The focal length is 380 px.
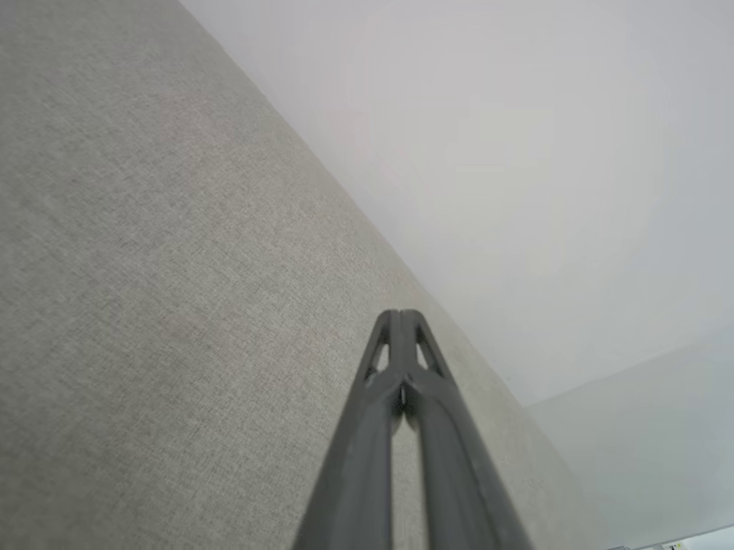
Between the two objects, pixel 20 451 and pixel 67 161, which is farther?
pixel 67 161

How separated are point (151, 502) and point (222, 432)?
0.123 feet

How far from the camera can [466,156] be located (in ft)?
1.82

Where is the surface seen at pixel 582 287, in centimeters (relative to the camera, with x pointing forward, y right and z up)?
(65.5, 39.4, -2.3)

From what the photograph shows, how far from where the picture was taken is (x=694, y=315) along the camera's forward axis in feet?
2.14

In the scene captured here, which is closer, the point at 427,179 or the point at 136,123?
the point at 136,123

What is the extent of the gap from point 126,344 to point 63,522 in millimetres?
67

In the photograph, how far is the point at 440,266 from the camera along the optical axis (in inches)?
26.45

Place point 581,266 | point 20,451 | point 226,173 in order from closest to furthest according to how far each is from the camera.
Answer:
1. point 20,451
2. point 226,173
3. point 581,266

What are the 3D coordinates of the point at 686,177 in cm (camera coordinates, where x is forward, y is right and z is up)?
(51.7, 48.4, 14.8)

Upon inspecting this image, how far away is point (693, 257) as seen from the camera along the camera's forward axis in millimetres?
588

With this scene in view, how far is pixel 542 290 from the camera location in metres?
0.67

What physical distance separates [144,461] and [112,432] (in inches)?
0.67

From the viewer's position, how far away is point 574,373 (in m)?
0.78

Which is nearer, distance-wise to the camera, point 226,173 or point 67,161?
point 67,161

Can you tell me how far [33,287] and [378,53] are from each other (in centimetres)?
47.9

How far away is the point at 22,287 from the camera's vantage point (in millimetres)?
153

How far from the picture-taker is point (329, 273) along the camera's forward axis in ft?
1.01

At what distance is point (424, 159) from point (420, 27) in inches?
6.89

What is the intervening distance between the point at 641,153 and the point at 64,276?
656mm

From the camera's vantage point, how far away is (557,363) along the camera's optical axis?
76.7 centimetres

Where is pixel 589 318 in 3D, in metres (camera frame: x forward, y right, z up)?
(0.691, 0.428, -0.083)

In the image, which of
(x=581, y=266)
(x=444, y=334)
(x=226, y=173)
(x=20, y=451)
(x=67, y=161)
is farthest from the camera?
(x=581, y=266)
